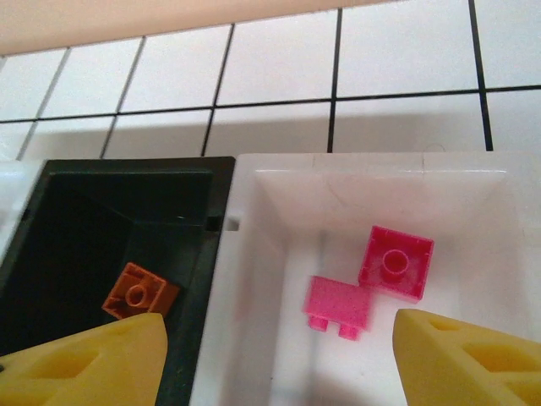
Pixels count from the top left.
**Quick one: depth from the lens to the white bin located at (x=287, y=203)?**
It's about 17.3 centimeters away.

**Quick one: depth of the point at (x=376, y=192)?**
It's about 15.2 centimeters away.

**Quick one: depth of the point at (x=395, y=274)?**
It's about 16.9 centimeters away.

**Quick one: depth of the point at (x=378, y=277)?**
It's about 17.4 centimeters away.

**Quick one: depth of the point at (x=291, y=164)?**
It's about 14.9 centimeters away.

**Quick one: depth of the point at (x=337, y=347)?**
It's about 18.5 centimeters away.

